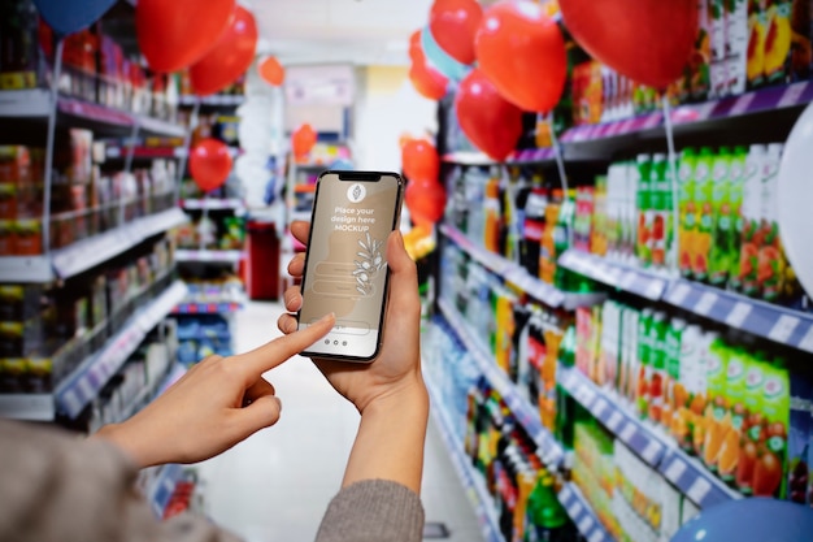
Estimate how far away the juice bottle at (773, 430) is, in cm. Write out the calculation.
Opposite edges: (777, 363), (767, 496)
Physical span ≈ 27.2 cm
Span in the image = √((777 − 767)² + (496 − 363)²) = 133 px
Focal length ≈ 850 px
Distance from the camera = focal length × physical span ÷ span in the image = 850 × 27.2 ÷ 133 = 173.8 cm
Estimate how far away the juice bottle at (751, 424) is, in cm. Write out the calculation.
Opposite edges: (758, 357), (744, 493)
Physical span ≈ 29.1 cm
Span in the image = √((758 − 744)² + (493 − 357)²) = 137 px
Distance from the camera = focal length × physical span ÷ span in the image = 850 × 29.1 ÷ 137 = 180.5 cm
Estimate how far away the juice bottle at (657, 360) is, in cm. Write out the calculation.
Opposite edges: (659, 311), (653, 420)
Physical span ≈ 29.3 cm
Span in the image = √((659 − 653)² + (420 − 311)²) = 109 px
Distance from the camera = focal length × physical span ÷ span in the image = 850 × 29.3 ÷ 109 = 228.5 cm
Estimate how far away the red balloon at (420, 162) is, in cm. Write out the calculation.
Opposite edges: (420, 138), (420, 179)
Physical span ≈ 29.4 cm
Span in the image = 179 − 138 = 41 px
Distance from the camera = focal length × physical span ÷ span in the image = 850 × 29.4 ÷ 41 = 609.5 cm
